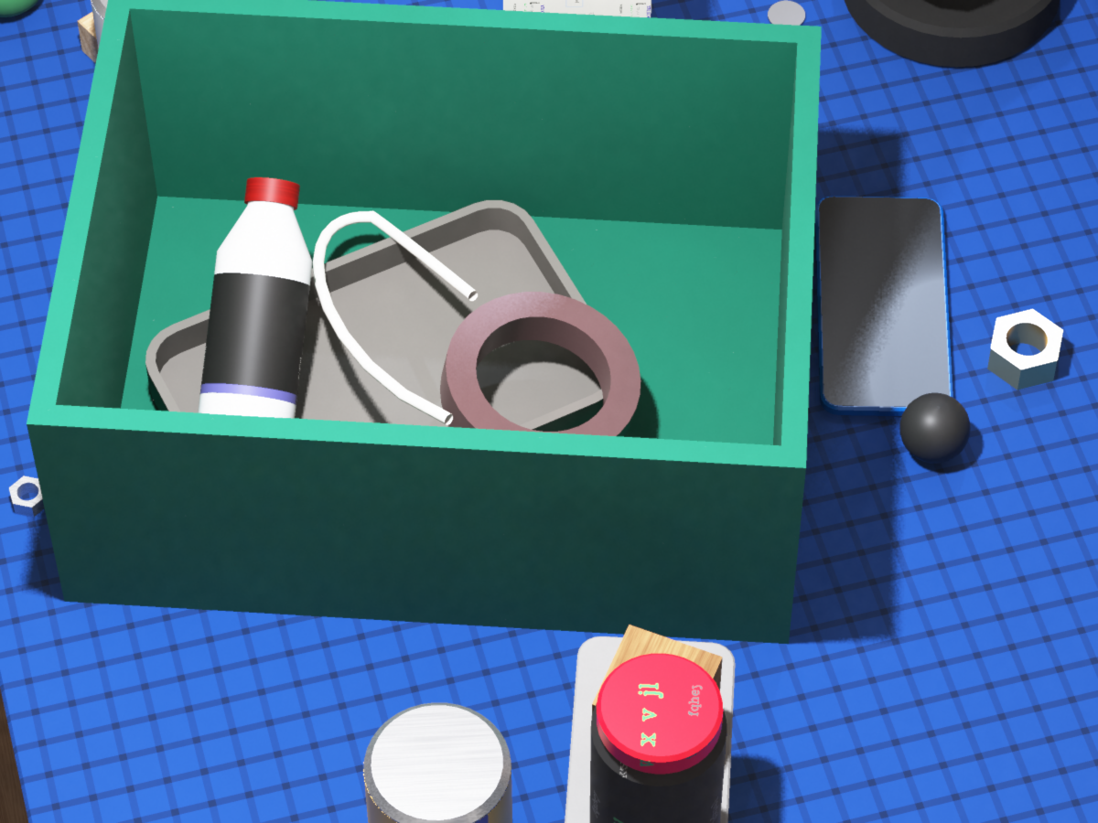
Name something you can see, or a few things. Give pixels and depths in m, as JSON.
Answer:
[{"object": "phone", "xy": [881, 304], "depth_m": 2.056}]

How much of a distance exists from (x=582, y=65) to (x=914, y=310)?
24.6 centimetres

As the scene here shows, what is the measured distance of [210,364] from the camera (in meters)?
1.957

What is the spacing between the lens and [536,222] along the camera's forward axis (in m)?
2.099

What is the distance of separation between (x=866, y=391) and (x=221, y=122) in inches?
15.94

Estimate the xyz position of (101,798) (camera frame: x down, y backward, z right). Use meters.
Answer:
(0.206, -1.876, -0.238)

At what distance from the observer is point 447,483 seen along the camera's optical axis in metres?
1.827

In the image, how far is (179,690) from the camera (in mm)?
1915

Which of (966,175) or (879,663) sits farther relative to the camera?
(966,175)

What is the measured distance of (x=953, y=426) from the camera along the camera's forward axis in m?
1.972

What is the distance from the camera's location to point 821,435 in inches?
79.21

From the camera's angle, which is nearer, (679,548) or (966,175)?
(679,548)

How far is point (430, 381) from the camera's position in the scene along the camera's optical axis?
2017 mm

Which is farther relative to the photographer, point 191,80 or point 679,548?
point 191,80

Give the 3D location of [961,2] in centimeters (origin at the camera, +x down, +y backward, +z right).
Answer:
(-25.1, -215.7, 25.2)

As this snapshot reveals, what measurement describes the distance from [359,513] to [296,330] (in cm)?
15.1

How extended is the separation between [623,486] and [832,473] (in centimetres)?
21.7

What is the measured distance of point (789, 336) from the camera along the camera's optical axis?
1841 millimetres
